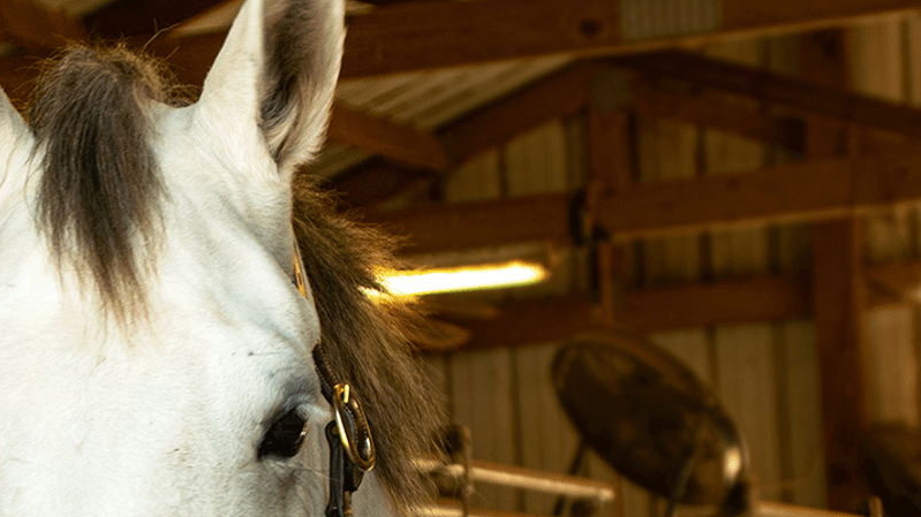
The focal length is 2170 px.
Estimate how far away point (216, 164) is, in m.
1.36
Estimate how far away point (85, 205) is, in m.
1.29
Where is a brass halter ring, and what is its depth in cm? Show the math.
Location: (354, 428)
Edge pixels: (339, 384), (365, 472)
Apparent size = sqrt((365 - 339)**2 + (472 - 384)**2) = 92 px
Real size ~ 5.9 cm
Distance from the camera = focal length * real size / apparent size = 2170 * 5.9 / 92 = 139.2 cm
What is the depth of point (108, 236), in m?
1.27
